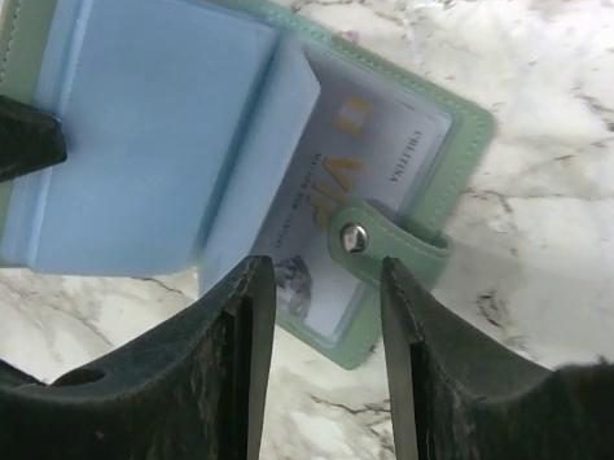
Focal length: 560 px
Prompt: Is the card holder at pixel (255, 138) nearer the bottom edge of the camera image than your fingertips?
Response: No

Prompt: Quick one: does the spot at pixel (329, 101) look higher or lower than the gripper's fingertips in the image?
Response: Higher

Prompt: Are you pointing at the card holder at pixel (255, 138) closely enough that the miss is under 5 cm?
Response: Yes

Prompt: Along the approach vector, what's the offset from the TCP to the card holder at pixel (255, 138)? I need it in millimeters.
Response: 52

